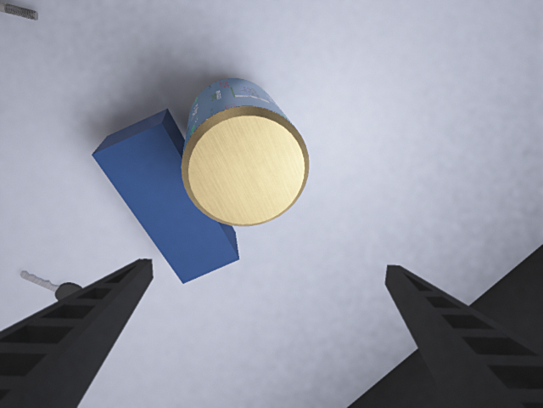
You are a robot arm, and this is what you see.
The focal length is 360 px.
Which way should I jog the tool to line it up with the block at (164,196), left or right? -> left
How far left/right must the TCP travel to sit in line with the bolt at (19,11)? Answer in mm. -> Probably 166 millimetres to the left.
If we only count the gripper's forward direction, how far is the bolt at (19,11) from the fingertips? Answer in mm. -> 141 millimetres ahead.
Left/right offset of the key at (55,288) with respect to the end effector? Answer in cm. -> 20.6 centimetres to the left, approximately.
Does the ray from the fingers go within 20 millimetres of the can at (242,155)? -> no
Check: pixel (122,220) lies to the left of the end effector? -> yes
